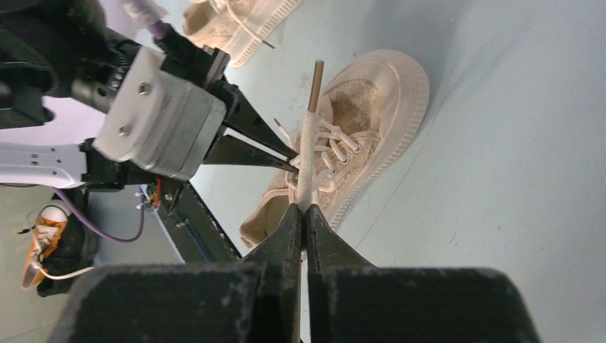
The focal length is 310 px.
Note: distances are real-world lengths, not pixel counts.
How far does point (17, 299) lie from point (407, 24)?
1809 mm

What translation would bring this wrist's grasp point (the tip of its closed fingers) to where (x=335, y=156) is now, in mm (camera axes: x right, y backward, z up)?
(29, -141, 33)

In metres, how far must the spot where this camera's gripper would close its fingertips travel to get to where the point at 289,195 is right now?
0.157

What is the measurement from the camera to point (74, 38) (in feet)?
0.561

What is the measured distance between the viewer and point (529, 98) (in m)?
0.237

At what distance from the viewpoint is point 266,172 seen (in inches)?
16.69

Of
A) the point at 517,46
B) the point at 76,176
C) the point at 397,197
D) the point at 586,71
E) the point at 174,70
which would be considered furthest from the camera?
the point at 76,176

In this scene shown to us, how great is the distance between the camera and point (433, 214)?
28.5cm

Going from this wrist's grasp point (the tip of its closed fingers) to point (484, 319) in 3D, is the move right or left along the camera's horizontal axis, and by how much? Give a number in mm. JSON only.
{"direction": "right", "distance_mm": 19}

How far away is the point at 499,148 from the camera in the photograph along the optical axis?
0.250 metres

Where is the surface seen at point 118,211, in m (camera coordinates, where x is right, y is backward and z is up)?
(-0.458, -0.746, -0.096)

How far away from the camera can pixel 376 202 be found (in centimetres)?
32.2

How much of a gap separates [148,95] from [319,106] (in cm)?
19.7

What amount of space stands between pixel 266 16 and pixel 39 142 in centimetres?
71.5

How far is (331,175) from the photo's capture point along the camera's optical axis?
0.284 metres

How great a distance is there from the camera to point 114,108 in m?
0.140

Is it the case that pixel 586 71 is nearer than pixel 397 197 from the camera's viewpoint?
Yes

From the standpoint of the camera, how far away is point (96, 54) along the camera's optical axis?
0.187 m

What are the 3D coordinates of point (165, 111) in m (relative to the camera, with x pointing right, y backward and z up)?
(-0.058, -0.127, 0.025)

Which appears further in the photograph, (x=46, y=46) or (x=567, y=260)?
(x=567, y=260)

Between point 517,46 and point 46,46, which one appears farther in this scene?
point 517,46

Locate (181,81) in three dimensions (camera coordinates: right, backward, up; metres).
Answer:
(-0.053, -0.130, 0.038)

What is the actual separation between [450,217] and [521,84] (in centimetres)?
12.2

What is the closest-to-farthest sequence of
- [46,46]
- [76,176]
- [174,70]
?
[174,70], [46,46], [76,176]

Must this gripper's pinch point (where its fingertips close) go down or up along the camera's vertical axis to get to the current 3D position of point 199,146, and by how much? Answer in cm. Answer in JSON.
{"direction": "up", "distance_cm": 2.9}

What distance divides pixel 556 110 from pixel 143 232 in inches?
28.29

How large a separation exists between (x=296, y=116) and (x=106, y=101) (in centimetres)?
22.3
